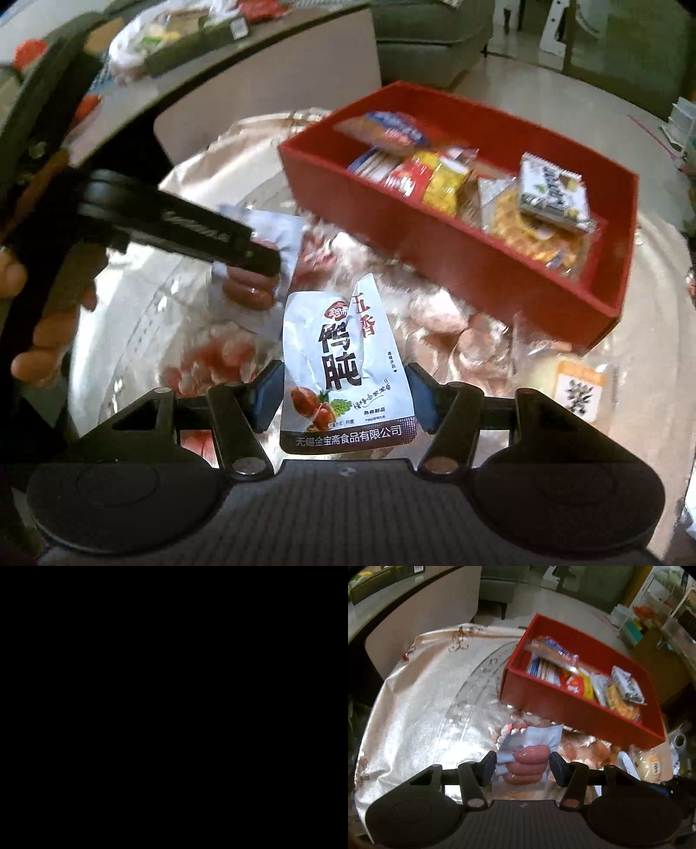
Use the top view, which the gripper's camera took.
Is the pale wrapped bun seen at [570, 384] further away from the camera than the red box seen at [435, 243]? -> nope
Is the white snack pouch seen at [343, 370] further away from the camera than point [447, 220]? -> nope
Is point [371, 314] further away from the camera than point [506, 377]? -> nope
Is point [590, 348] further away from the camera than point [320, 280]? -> nope
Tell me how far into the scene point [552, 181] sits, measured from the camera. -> About 20.2 cm.
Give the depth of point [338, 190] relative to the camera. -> Roughly 23.4 cm from the viewpoint.
